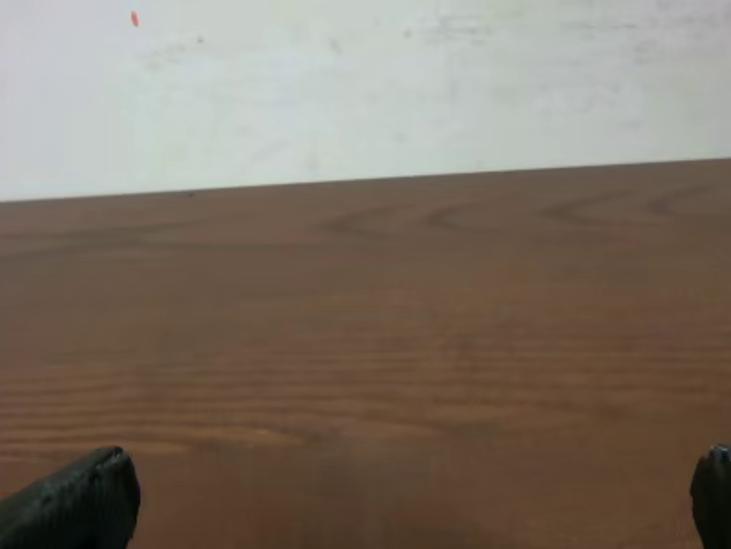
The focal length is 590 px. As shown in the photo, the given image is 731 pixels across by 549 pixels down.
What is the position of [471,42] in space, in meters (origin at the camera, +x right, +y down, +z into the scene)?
(0.098, -0.212, 0.533)

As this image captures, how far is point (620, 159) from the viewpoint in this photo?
586 millimetres

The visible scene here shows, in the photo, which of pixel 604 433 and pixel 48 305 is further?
pixel 48 305

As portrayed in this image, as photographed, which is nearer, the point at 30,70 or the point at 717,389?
the point at 717,389

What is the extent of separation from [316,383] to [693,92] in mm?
467

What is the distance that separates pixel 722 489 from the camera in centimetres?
8.3

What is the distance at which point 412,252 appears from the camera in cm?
48.2

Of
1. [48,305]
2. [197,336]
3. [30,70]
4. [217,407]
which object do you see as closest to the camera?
[217,407]

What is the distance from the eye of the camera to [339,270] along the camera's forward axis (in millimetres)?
466

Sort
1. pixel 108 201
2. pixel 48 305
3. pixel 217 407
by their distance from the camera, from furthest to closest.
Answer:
pixel 108 201
pixel 48 305
pixel 217 407

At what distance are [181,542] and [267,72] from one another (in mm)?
413

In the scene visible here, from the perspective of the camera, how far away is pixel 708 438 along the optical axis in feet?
0.97

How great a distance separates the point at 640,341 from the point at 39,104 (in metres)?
0.56

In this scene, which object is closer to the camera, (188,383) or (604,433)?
(604,433)

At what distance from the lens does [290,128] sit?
57.9cm

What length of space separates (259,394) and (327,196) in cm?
27.2

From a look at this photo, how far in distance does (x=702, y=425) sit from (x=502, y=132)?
0.35 meters

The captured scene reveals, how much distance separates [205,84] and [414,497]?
16.97 inches

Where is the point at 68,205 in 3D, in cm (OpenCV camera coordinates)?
(-29.3, -6.9, 61.3)

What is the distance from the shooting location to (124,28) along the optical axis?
539 millimetres

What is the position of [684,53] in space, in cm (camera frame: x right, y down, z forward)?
(30.3, -21.0, 53.2)

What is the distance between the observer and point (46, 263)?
517mm

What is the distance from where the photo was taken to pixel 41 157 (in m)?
0.60
